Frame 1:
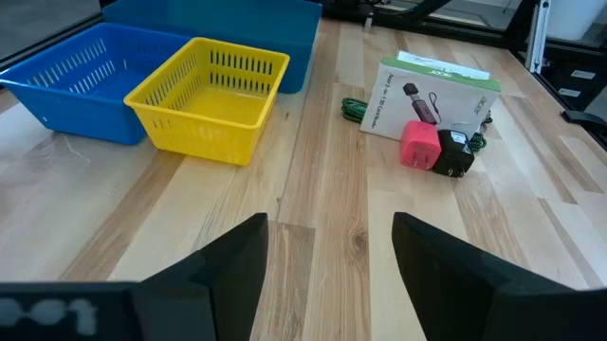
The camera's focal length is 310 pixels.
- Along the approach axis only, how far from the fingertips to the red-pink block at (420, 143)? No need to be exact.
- 19 cm
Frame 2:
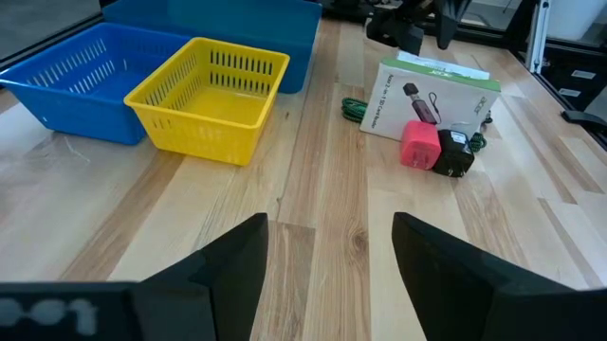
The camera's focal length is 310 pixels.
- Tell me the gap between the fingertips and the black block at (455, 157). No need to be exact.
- 23 cm
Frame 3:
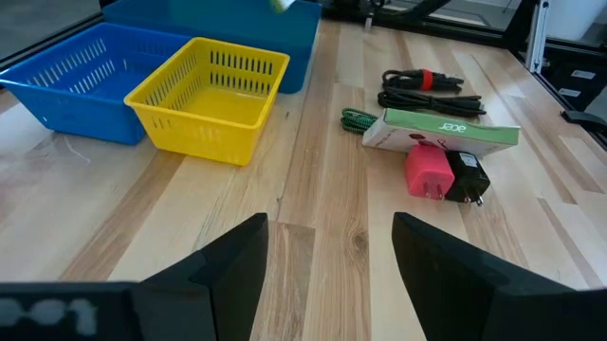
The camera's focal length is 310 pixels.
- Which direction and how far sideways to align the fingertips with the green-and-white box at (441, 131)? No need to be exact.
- right: 10 cm
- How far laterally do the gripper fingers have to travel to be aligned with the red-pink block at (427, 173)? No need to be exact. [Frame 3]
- right: 10 cm
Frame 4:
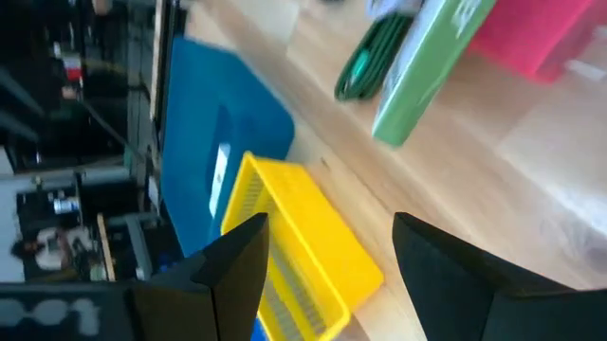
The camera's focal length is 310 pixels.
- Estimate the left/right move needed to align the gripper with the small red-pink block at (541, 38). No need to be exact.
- right: 8 cm
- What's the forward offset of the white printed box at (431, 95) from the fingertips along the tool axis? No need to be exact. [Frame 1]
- 22 cm
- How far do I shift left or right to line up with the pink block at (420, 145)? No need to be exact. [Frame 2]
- right: 10 cm
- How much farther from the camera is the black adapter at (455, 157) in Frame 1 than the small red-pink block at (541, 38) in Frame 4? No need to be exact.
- 18 cm
